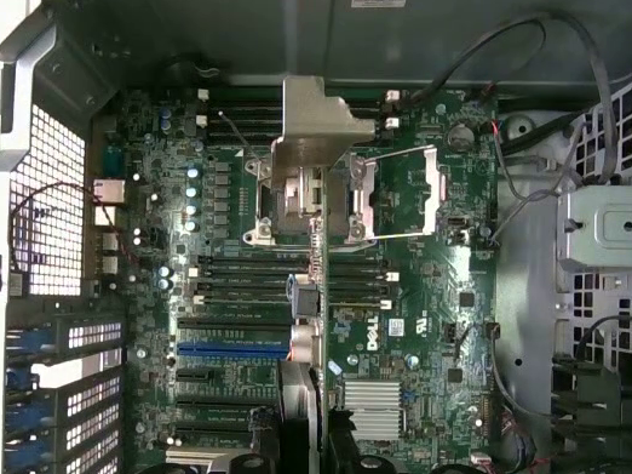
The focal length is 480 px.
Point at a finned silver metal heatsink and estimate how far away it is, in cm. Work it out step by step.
Pixel: (373, 409)
Endpoints: (372, 381), (372, 440)
Size in pixels = 440 − 381 = 59 px
Physical size ≈ 4.5 cm
Depth = focal length × physical size ÷ size in pixels = 480 × 4.5 ÷ 59 = 36.6 cm
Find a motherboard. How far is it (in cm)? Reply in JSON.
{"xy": [253, 270], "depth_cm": 37.2}
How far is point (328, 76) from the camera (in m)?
0.362
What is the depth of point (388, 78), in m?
0.360
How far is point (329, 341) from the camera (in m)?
0.377
